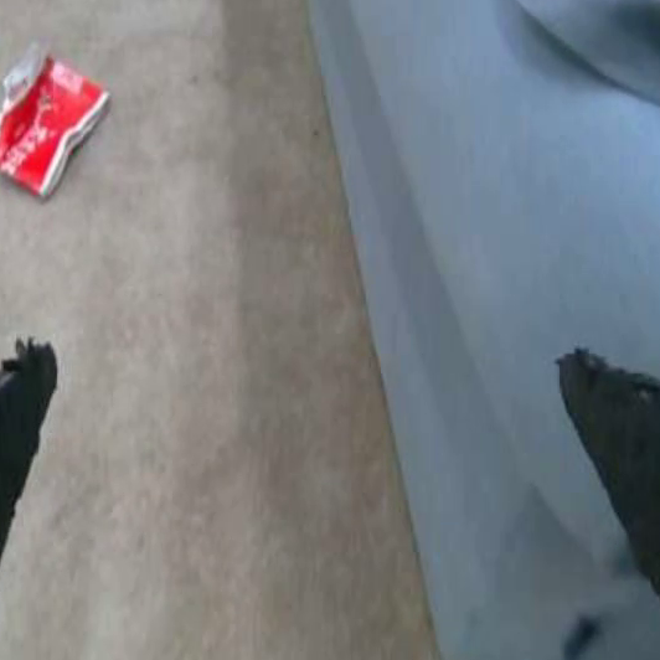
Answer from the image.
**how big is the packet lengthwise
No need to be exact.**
15 centimetres

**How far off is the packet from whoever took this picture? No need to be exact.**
69 centimetres

